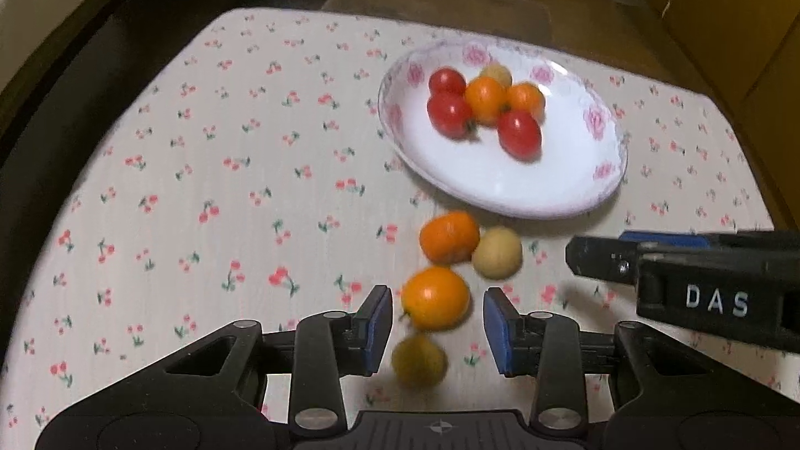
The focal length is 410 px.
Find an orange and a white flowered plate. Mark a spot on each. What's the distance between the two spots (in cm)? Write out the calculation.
Orange: at (449, 238), depth ~ 22.8 cm
White flowered plate: at (578, 171), depth ~ 30.0 cm
Difference across the image ~ 10.8 cm
Depth difference = 30.0 - 22.8 = 7.2 cm
Total distance = sqrt(difference across the image**2 + depth difference**2) = sqrt(10.8**2 + 7.2**2) = 13.0 cm
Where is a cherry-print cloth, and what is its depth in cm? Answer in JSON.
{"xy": [249, 189], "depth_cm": 24.9}
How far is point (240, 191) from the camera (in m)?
0.247
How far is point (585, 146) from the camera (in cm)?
31.4
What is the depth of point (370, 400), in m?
0.192
